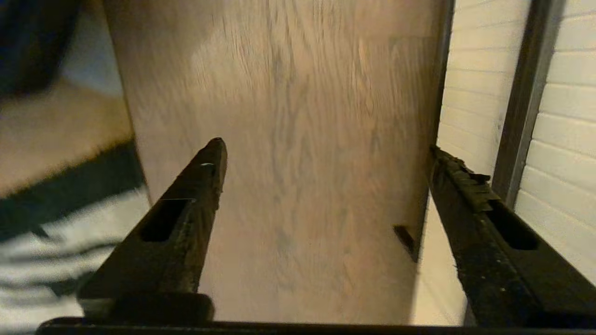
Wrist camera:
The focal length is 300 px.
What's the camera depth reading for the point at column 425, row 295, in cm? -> About 44.2 cm
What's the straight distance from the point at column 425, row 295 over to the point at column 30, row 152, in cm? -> About 65.2 cm
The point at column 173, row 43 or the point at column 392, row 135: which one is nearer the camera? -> The point at column 173, row 43
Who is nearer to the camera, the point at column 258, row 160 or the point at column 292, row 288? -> The point at column 258, row 160
